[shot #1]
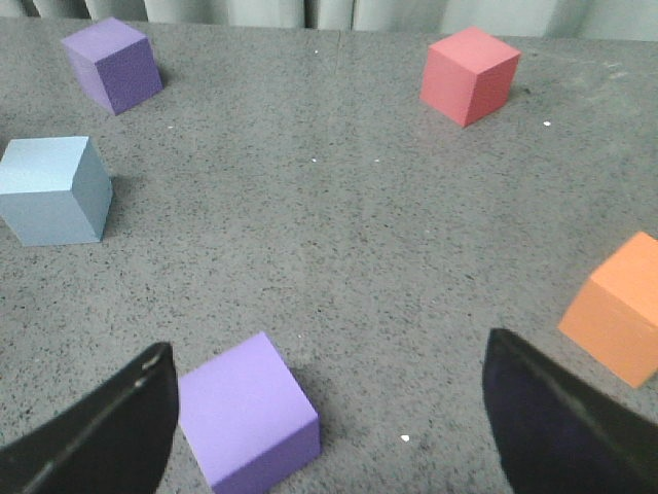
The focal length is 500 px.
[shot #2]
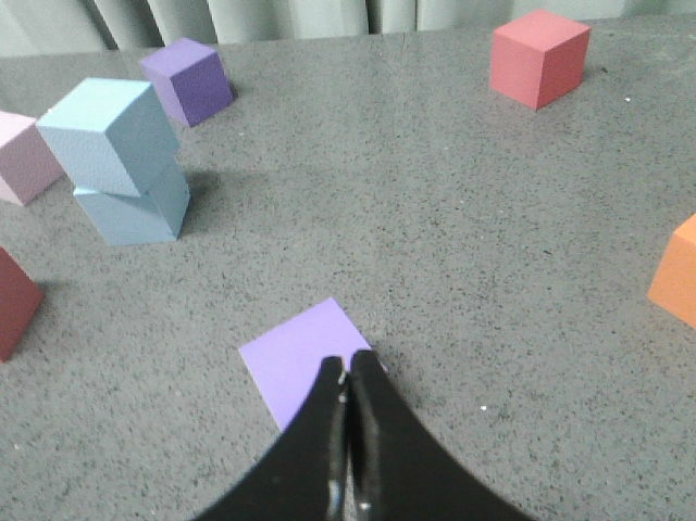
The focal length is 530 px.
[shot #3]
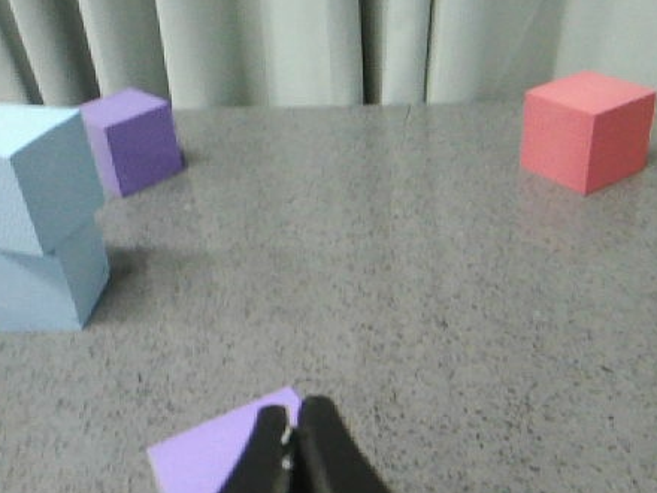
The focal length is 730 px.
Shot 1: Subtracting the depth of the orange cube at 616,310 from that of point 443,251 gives 9.5 centimetres.
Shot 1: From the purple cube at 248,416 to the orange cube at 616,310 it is 22.4 centimetres.
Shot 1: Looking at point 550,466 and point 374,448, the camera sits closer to point 550,466.
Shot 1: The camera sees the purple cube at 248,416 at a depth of 25.8 centimetres.
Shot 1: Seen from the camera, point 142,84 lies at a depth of 51.5 centimetres.
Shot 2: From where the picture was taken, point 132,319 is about 39.7 centimetres away.
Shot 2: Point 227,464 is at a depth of 31.4 centimetres.
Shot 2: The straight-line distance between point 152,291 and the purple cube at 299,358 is 17.9 centimetres.
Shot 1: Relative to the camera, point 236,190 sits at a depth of 44.5 centimetres.
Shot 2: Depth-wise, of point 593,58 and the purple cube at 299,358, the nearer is the purple cube at 299,358.
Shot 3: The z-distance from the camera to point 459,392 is 37.1 centimetres.
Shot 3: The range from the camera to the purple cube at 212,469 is 26.3 centimetres.
